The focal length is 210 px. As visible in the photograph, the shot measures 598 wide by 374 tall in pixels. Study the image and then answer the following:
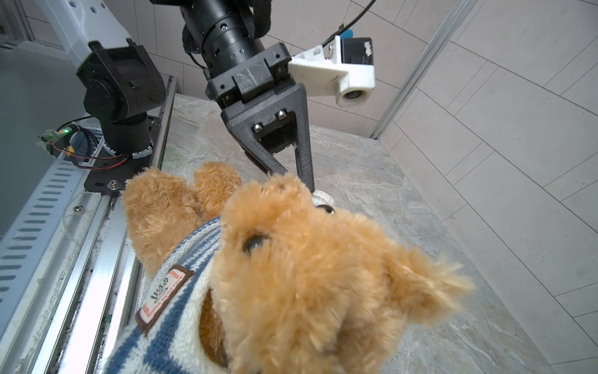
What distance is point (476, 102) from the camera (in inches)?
22.46

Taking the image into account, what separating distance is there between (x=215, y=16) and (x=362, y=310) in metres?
0.23

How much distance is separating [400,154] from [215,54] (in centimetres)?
75.0

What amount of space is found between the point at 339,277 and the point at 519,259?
657 millimetres

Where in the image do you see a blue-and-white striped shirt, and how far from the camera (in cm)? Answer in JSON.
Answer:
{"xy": [174, 308], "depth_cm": 8.6}

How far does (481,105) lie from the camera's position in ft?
1.83

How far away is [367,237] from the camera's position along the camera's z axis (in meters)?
0.09

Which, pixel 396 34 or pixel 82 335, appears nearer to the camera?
pixel 82 335

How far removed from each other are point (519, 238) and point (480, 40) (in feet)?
1.62

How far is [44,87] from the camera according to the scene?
0.40 metres

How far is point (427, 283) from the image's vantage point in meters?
0.08

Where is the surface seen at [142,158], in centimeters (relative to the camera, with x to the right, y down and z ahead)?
(-24.9, -6.8, 36.1)

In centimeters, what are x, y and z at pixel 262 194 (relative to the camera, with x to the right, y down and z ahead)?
(-1.2, -0.3, 9.5)

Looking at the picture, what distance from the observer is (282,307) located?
0.07 m

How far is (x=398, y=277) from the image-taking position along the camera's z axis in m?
0.08

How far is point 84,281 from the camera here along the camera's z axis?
24.4cm

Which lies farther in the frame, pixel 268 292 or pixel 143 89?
pixel 143 89

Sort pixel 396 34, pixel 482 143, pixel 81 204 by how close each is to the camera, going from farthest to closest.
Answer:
pixel 396 34, pixel 482 143, pixel 81 204
